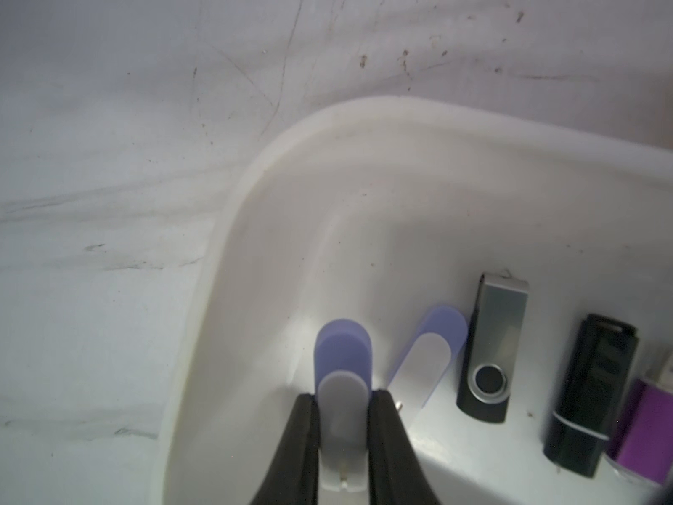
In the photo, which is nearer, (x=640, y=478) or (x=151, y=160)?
(x=640, y=478)

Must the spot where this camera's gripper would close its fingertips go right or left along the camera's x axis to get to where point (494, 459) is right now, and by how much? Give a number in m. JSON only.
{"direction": "right", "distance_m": 0.066}

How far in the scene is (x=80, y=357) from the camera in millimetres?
183

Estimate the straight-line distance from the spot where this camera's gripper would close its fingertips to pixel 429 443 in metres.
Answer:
0.06

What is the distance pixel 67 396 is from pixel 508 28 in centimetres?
31.1

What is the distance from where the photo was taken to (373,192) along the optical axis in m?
0.13

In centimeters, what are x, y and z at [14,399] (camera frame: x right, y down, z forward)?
(-22.0, 9.3, 19.7)

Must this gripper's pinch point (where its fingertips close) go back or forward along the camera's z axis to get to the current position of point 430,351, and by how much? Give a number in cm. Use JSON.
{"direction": "forward", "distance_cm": 2.9}

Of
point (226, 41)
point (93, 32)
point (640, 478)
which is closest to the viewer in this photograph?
point (640, 478)

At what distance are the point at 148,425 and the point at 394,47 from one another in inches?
9.26

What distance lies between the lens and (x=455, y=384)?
12.6cm

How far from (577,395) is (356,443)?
0.311 ft

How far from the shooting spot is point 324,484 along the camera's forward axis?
61mm

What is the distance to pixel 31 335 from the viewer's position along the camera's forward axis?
19.3 cm

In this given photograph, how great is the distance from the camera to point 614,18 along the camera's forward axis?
4.38 inches

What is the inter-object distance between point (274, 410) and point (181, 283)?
83 millimetres

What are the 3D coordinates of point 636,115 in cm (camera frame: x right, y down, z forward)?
(12.0, -5.1, 11.0)

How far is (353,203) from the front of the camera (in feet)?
0.45

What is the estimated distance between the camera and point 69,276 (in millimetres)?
184

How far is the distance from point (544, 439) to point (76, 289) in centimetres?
26.5

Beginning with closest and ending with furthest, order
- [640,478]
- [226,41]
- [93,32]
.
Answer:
[640,478] → [226,41] → [93,32]

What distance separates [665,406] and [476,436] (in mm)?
67

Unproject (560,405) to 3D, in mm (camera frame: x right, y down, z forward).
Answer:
(90, 57, 113)

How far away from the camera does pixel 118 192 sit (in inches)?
6.85

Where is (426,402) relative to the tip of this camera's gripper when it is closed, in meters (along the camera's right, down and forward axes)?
(0.039, 0.014, 0.033)

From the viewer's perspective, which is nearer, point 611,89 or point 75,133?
point 611,89

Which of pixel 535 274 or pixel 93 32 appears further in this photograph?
pixel 93 32
